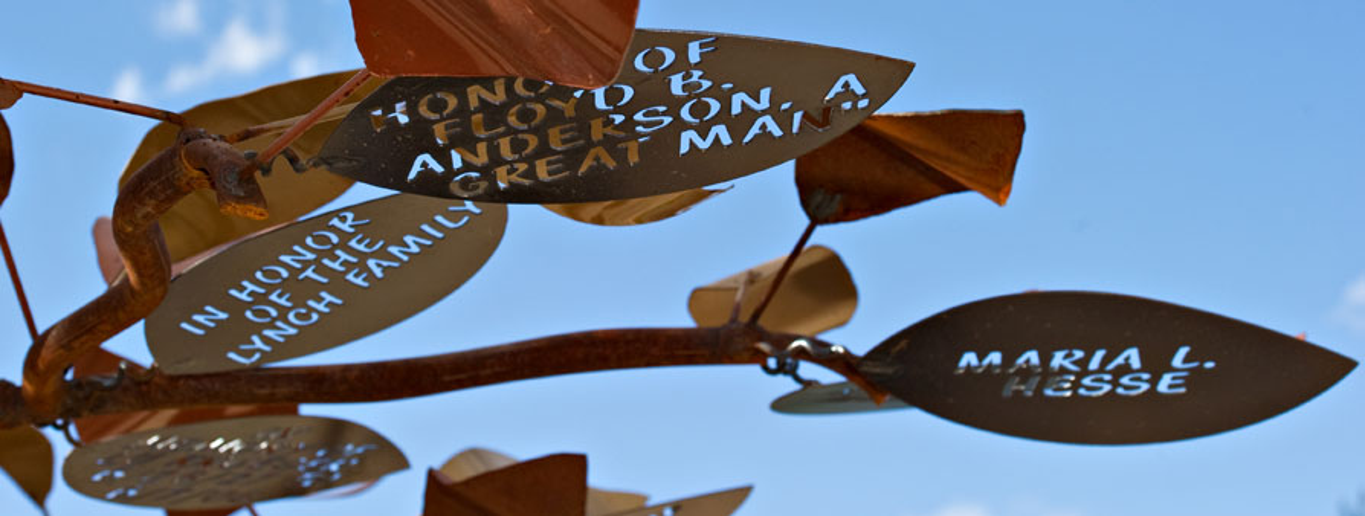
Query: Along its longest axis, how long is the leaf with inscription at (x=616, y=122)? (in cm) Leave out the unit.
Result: 16
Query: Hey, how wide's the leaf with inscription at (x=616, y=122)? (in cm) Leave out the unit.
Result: 4
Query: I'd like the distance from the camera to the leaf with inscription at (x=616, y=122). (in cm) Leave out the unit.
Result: 59
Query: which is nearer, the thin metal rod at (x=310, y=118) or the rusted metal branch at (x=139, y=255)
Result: thin metal rod
